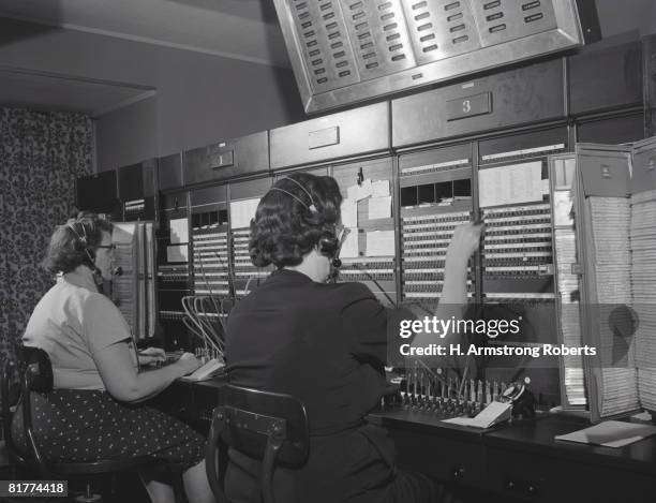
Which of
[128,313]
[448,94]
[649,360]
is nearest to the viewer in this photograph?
[649,360]

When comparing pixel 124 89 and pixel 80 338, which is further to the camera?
pixel 124 89

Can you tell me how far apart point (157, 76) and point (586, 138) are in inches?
132

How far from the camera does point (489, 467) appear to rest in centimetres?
205

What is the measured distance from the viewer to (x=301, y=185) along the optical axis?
1877 mm

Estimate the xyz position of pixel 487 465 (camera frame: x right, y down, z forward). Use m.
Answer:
(0.45, 0.61, 2.06)

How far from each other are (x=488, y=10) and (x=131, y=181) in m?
2.60

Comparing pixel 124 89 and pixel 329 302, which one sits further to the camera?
pixel 124 89

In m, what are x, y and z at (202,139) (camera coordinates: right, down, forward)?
(-0.88, -0.78, 5.10)

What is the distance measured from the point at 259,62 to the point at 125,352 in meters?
3.29

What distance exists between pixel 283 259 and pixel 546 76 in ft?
3.56

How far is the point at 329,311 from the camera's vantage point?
5.49 ft

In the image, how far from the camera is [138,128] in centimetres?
511

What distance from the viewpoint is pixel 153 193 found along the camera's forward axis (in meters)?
4.19

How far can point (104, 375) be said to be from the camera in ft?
8.54

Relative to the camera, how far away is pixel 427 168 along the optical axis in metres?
2.72

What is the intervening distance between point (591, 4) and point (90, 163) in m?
4.26

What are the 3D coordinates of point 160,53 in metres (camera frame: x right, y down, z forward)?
(-1.13, -1.33, 4.88)

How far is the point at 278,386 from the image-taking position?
1680mm

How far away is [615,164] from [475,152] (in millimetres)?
654

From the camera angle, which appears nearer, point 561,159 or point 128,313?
point 561,159

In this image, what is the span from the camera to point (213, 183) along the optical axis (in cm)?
381

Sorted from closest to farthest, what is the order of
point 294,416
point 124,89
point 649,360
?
point 294,416, point 649,360, point 124,89
